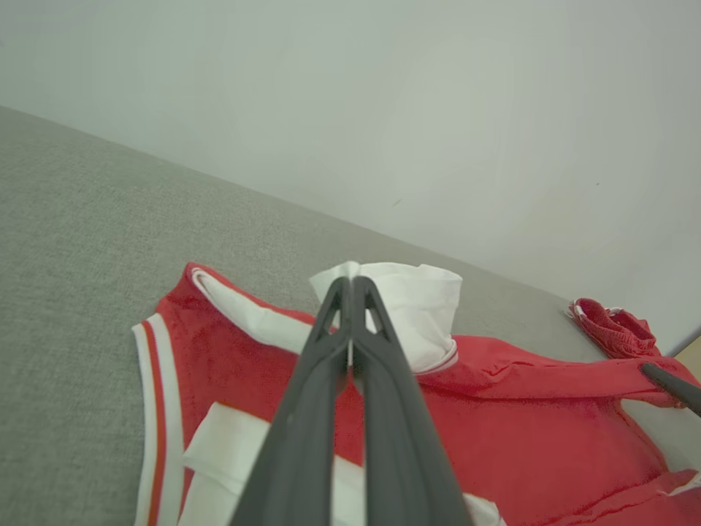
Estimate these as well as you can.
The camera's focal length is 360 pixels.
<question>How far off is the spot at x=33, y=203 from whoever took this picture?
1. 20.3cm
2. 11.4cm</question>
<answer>1</answer>
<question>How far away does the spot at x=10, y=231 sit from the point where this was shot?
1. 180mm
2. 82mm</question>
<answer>1</answer>
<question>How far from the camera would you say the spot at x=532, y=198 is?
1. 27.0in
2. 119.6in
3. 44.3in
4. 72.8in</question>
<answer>1</answer>
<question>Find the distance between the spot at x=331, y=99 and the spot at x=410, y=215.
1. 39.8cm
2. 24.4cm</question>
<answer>2</answer>
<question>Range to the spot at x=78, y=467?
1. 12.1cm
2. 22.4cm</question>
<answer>1</answer>
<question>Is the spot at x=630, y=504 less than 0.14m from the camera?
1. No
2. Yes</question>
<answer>1</answer>
